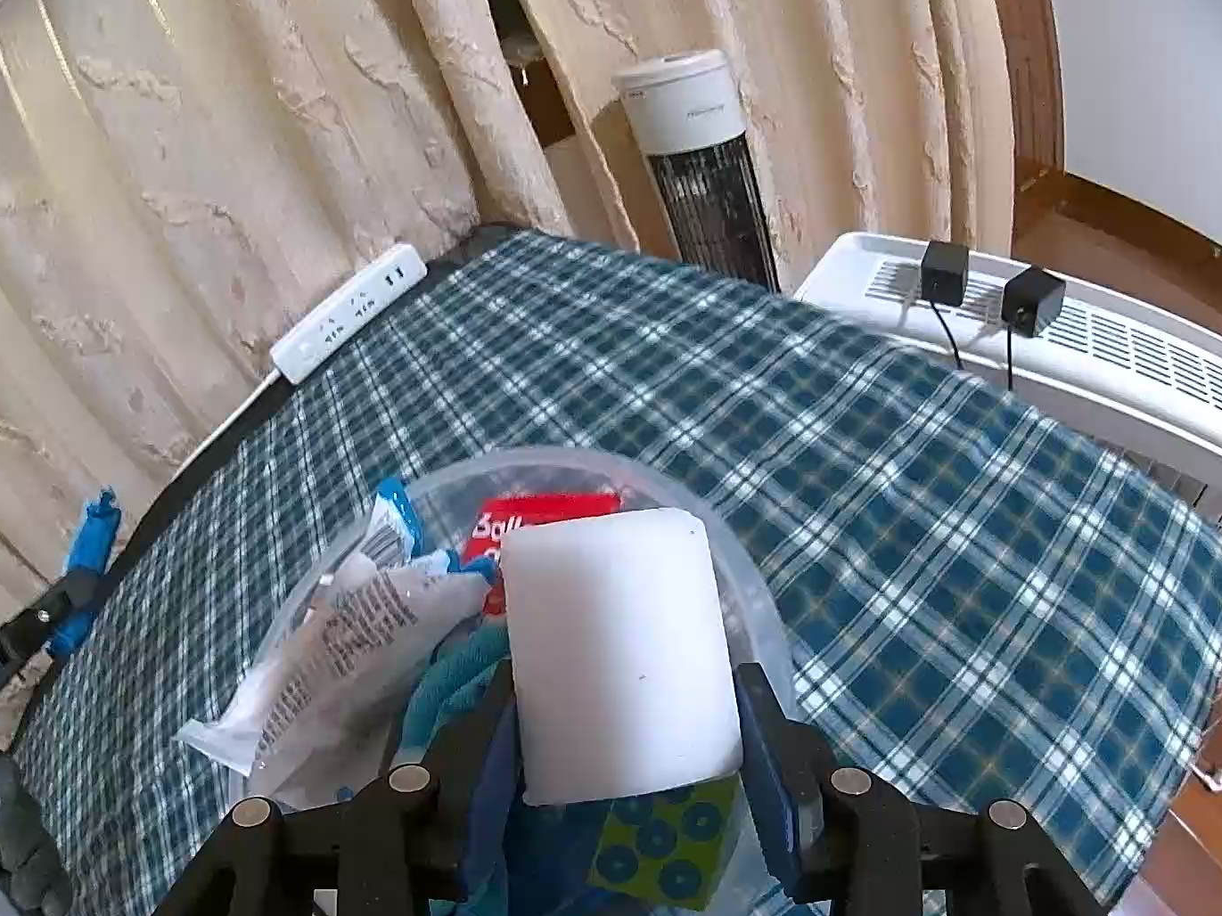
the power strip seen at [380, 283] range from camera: 49 cm
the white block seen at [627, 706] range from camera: 10 cm
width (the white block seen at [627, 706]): 4 cm
